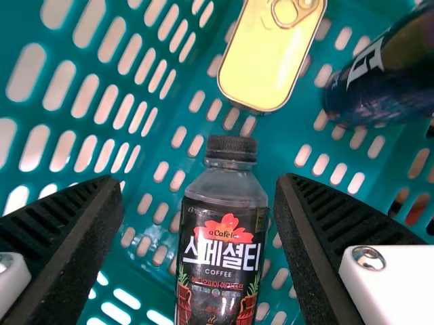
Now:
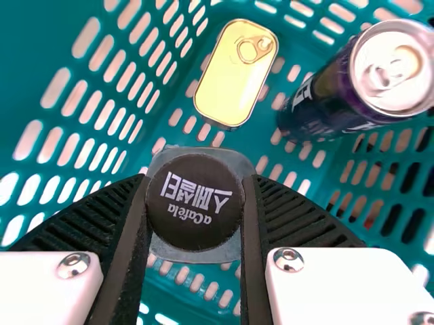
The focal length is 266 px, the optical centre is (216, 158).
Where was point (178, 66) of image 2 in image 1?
[196, 39]
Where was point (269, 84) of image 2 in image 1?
[311, 54]
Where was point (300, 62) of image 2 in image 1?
[351, 24]
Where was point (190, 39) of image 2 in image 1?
[211, 3]
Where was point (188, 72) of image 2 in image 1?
[209, 45]
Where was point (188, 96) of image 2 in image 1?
[211, 75]
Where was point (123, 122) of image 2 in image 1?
[132, 112]
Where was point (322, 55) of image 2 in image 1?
[381, 11]
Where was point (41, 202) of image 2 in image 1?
hidden
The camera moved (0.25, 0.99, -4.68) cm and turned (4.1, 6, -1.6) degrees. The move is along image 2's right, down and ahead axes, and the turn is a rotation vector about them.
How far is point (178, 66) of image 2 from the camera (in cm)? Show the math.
In image 1: (196, 39)
Lens distortion: small
Corrected for the turn = (196, 39) rotated by (-4.1, -6, 1.6) degrees = (172, 59)
Parallax in y = 59 - 66 = -7 px, too small to triangulate
Estimated depth ≈ 27.1 cm
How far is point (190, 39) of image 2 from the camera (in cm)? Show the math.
In image 1: (211, 3)
Lens distortion: small
Corrected for the turn = (211, 3) rotated by (-4.1, -6, 1.6) degrees = (188, 26)
Parallax in y = 26 - 39 = -13 px
Pixels from centre = 26 - 158 = -132 px
Depth = (focal length × move down - pixels from centre × move ahead) / parallax = (266 × 0.99 - (-132) × (-4.68)) / (-13) = (263.34 - 617.76) / (-13) = -354.42 / (-13) = 27.3 cm
